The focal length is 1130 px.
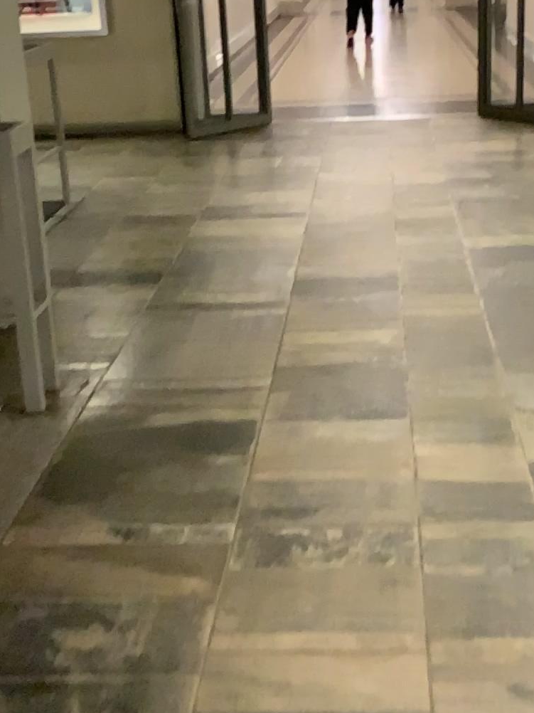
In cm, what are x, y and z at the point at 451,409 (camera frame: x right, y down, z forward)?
(56, 16, 345)

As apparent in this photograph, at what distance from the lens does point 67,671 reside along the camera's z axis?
2.36 m

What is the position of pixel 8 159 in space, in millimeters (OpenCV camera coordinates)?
(-807, -616, 3511)

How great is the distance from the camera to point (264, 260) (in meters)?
4.91

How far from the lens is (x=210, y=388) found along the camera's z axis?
3717 mm

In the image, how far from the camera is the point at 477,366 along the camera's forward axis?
3.76 m

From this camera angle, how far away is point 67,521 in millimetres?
2950

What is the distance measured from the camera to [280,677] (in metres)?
2.30

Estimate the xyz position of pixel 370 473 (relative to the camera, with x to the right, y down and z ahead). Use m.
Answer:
(0.28, 0.32, 3.09)

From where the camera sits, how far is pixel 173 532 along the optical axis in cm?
285

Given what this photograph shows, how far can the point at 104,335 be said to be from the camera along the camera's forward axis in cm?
418

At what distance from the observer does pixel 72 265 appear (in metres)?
4.92
